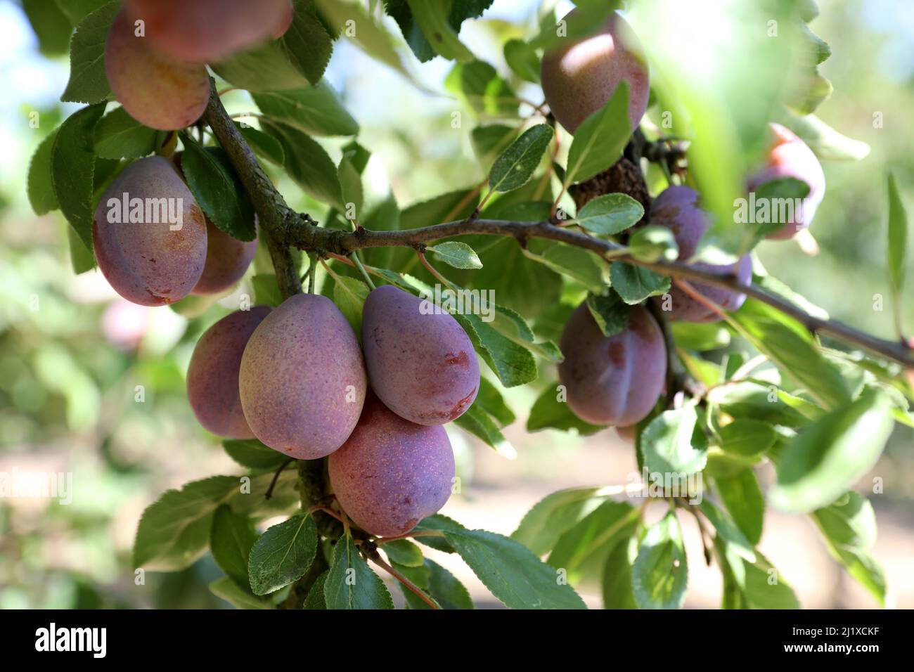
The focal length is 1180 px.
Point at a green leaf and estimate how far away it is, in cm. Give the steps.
Location: (194, 517)
Endpoints: (133, 550), (294, 474)
Apparent size = sqrt((294 - 133)**2 + (550 - 474)**2) = 178 px
Actual size ~ 7.0 cm
Depth = focal length * actual size / apparent size = 1180 * 7.0 / 178 = 46.4 cm
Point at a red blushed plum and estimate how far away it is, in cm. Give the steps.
Location: (302, 379)
Endpoints: (301, 459), (306, 294)
Apparent size = sqrt((306 - 301)**2 + (459 - 294)**2) = 165 px
Actual size ~ 5.1 cm
Depth = focal length * actual size / apparent size = 1180 * 5.1 / 165 = 36.5 cm
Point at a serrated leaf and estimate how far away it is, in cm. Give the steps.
Location: (282, 554)
Endpoints: (252, 590), (311, 519)
Apparent size = sqrt((311 - 252)**2 + (590 - 519)**2) = 92 px
Actual size ~ 3.0 cm
Depth = focal length * actual size / apparent size = 1180 * 3.0 / 92 = 38.5 cm
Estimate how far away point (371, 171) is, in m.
0.453
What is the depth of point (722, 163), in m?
0.243
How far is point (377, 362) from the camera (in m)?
0.373
